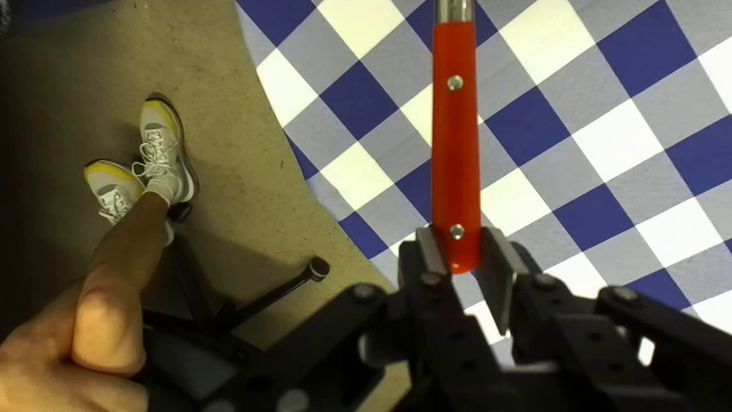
What distance is there between point (531, 343) and the handle near (455, 132)?

7.6 centimeters

How far is point (170, 217) from me, looking through this camera?

137.2 centimeters

I need to know: is the handle near (455, 132) over 40 centimeters from the camera? (yes/no)

no

Point (531, 343) is how far from the camera?

12.5 centimeters

Please tell me the depth of point (187, 372) as seen from the camera.

101.4 centimeters

How far away from the viewer does point (640, 231) sit?

33.5 centimeters

For point (630, 359) and point (366, 155), which is farther from the camera?

point (366, 155)

Under 80 centimeters from the camera, point (23, 185)? (yes/no)

no

